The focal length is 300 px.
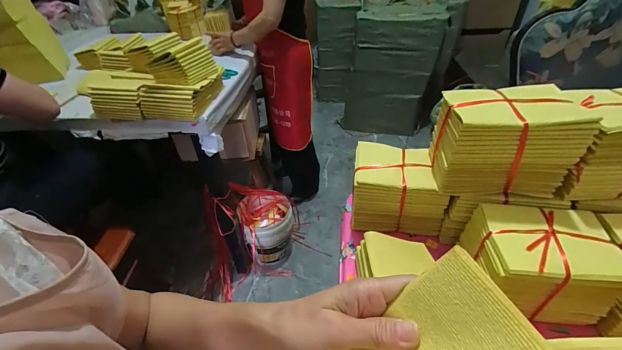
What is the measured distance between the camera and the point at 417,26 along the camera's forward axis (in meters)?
1.654

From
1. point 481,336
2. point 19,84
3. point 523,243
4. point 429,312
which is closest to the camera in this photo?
point 481,336

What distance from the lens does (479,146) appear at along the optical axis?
1.404 ft

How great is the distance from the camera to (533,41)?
0.940 metres

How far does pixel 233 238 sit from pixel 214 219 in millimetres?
133

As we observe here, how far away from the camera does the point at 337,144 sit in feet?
6.826

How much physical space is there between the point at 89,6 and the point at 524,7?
267.4 cm

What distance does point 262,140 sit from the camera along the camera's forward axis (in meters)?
1.380

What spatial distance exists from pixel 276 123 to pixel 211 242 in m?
0.639

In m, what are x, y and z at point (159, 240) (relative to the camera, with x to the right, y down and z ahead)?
(-0.654, 0.280, 1.264)

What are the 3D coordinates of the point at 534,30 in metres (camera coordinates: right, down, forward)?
(0.675, -0.439, 0.923)

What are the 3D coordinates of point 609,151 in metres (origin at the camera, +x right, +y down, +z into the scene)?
(0.395, -0.031, 0.409)

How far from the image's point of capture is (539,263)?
1.283ft

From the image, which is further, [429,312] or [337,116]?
[337,116]

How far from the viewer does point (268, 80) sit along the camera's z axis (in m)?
1.385

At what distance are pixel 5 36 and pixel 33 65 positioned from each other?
11.5 cm

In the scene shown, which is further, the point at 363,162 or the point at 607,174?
the point at 363,162

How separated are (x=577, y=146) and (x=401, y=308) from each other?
0.363 metres

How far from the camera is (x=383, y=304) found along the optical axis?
228 mm

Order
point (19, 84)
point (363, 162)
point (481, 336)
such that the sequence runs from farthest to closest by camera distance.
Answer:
point (19, 84) → point (363, 162) → point (481, 336)

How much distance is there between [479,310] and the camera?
187 millimetres

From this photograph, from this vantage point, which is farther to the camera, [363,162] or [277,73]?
[277,73]

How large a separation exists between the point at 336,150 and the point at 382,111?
439 mm
